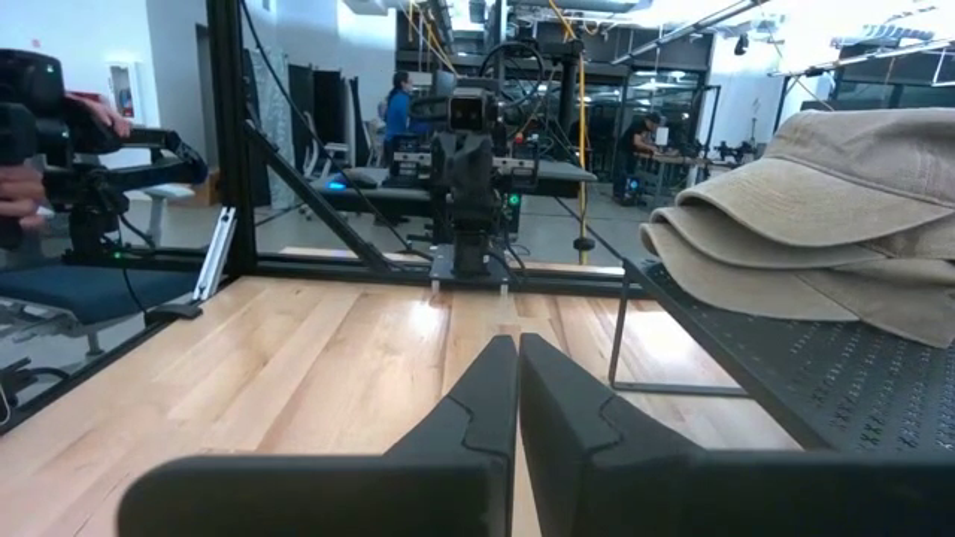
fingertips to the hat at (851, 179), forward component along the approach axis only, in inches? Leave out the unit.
9.4
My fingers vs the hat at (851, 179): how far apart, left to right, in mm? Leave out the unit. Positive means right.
249
